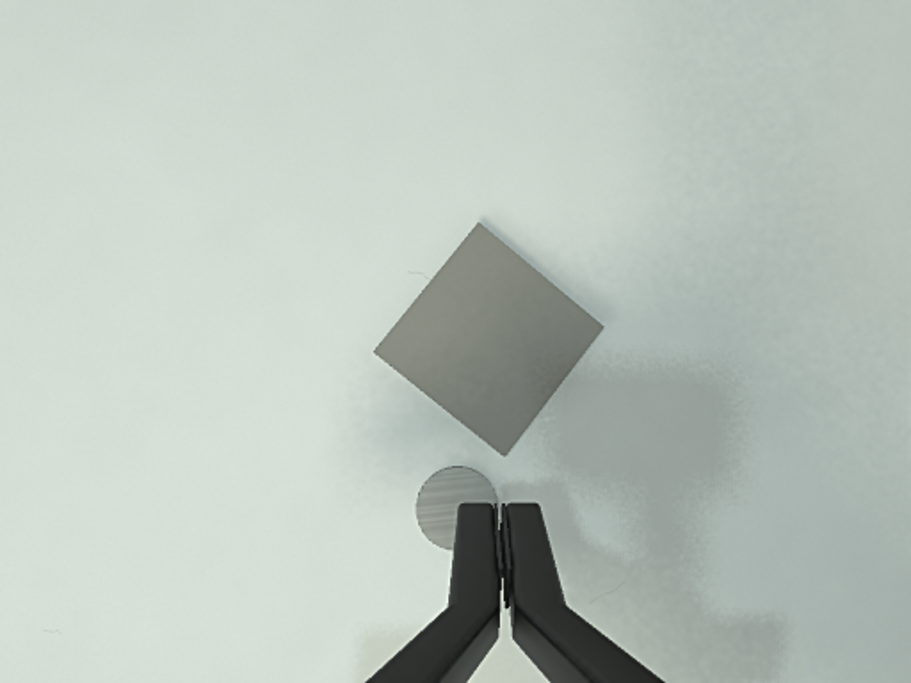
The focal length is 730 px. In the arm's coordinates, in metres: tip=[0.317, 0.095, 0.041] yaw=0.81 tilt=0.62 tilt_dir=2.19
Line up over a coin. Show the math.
Coin: at (445, 500)
Spot straight below the gripper: (455, 482)
Error right in the picture ≈ -0.002 m
Error up in the picture ≈ -0.005 m
Picture right, in the arm's axes = (cos(yaw), sin(yaw)) = (cos(0.81), sin(0.81)) = (0.689, 0.724)
Picture up, in the arm's axes = (-sin(yaw), cos(yaw)) = (-0.724, 0.689)
Move = error right · picture right + error up · picture up = -0.002 · (0.689, 0.724) + (-0.005) · (-0.724, 0.689) = (0.002, -0.005) m
Target = tip + move = (0.317, 0.095) + (0.002, -0.005) = (0.319, 0.090) m
Distance to move = √(0.002² + (-0.005)²) = 0.005 m
Already lined up (within 0.02 m)? 0.005 < 0.02, so yes
